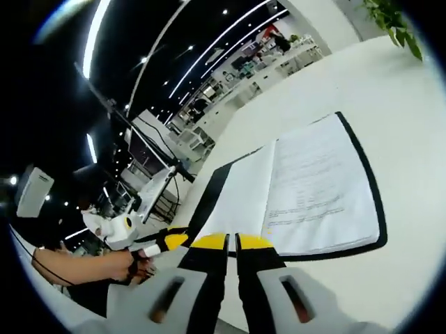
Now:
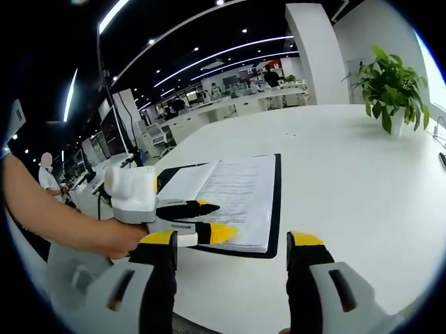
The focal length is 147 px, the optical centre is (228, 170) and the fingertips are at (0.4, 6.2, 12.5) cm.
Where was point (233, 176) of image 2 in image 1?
[301, 153]
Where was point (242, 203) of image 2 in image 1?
[331, 184]
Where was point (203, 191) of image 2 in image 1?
[275, 183]
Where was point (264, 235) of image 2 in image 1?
[373, 221]
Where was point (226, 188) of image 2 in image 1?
[301, 170]
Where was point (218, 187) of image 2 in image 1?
[290, 172]
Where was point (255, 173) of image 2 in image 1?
[326, 141]
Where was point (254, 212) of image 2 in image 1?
[352, 193]
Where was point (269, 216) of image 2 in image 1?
[370, 193]
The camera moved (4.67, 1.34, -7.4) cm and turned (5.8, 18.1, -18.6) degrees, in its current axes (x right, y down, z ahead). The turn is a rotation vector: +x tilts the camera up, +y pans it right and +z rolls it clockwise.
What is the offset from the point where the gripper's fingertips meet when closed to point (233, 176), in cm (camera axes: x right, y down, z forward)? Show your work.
In image 1: (301, 153)
Lens distortion: too large to triangulate
Depth ~ 38.5 cm
Right of the camera = (x - centre x) * depth / focal length = (233 - 228) * 38.5 / 147 = 1.3 cm
Down from the camera = (y - centre y) * depth / focal length = (176 - 170) * 38.5 / 147 = 1.6 cm
From the fingertips = (right, down, depth) - fingertips = (1.3, 1.6, 38.5) - (0.4, 6.2, 12.5) = (0.9, -4.6, 26.0) cm
Would closing now pinch that exact spot? no
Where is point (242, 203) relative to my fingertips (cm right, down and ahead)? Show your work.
In image 1: (331, 184)
Lens distortion: too large to triangulate
Depth ~ 29.1 cm
Right of the camera ~ 2.7 cm
Down from the camera ~ 6.8 cm
From the fingertips = (right, down, depth) - fingertips = (2.7, 6.8, 29.1) - (0.4, 6.2, 12.5) = (2.3, 0.6, 16.6) cm
Would closing now pinch that exact spot? no
